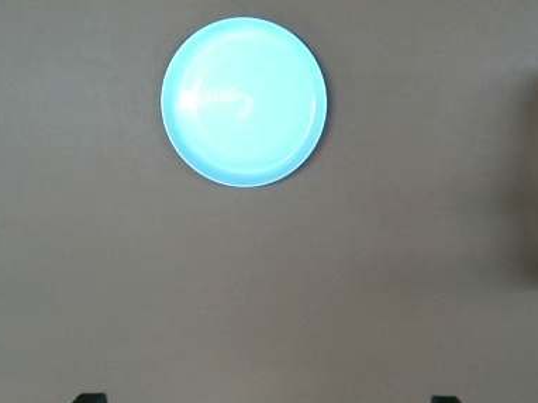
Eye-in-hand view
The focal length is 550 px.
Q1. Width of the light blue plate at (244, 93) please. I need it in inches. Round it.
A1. 7 in

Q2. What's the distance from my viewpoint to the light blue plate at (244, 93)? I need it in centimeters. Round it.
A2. 62 cm

